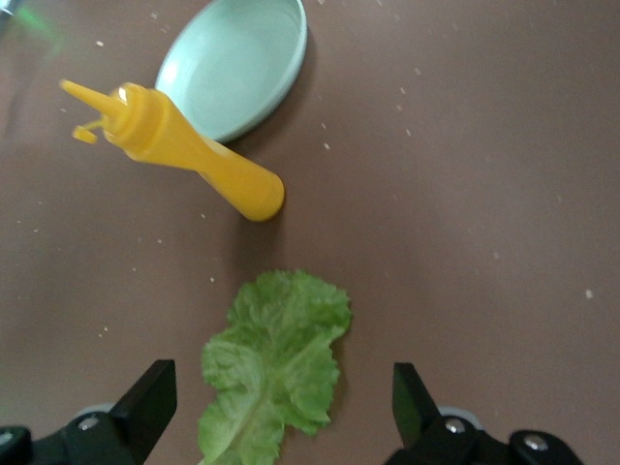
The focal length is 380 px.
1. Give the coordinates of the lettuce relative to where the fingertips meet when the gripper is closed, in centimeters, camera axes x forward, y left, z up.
[11.6, 2.1, -3.8]
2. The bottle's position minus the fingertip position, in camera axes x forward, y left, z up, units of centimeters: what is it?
[4.9, 8.7, 12.4]
